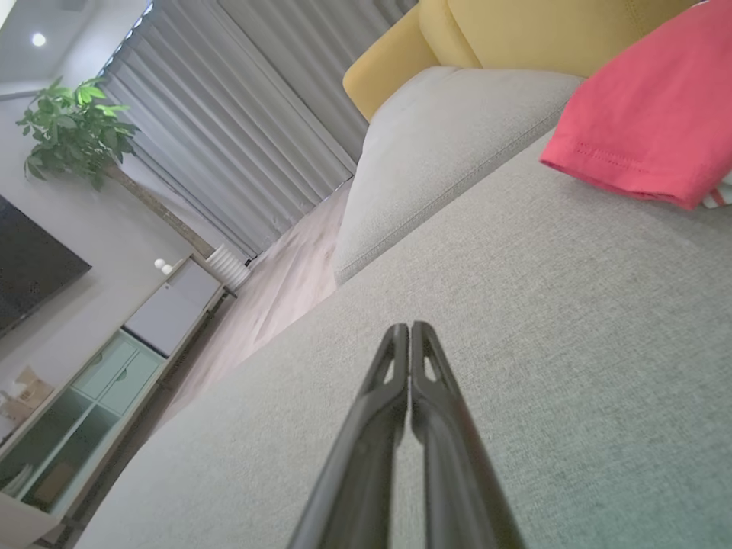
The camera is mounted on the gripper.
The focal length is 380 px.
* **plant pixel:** 74,129
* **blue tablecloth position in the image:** no blue tablecloth in view
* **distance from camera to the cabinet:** 1.96 m
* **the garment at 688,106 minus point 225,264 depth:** -3.32 m
